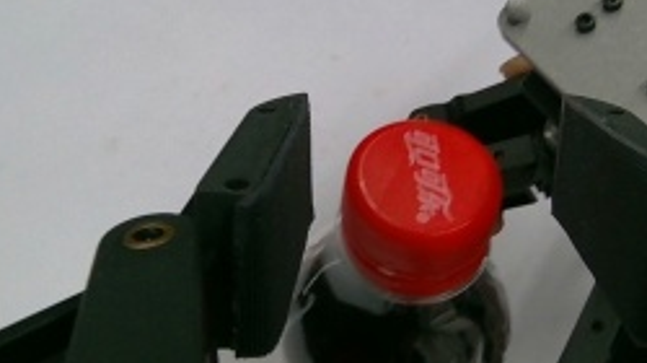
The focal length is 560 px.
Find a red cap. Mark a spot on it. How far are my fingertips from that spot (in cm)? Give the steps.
Where the fingertips would meet: at (448, 145), depth: about 11.2 cm
Red cap: at (420, 200), depth: about 10.7 cm
Ahead = object depth - fingertip depth = 10.7 - 11.2 = -0.5 cm
Right of the fingertips: about -0.6 cm
Down from the fingertips: about 1.0 cm
Straight-line distance = sqrt(ahead^2 + right^2 + down^2) = sqrt((-0.5)^2 + (-0.6)^2 + 1.0^2) = 1.3 cm
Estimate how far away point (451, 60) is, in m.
0.417
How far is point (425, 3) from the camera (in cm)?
45.1
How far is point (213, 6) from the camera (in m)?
0.411
